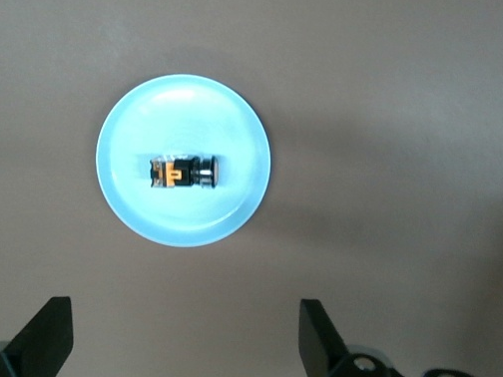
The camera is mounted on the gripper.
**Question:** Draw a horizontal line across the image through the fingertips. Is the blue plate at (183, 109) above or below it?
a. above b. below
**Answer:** a

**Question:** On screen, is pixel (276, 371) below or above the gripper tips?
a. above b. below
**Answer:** b

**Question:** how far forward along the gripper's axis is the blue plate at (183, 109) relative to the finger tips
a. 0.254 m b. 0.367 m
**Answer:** a

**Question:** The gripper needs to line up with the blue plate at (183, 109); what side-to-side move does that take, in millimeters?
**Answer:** left: 18 mm

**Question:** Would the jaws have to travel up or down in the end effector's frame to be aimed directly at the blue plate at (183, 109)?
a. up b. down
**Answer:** a

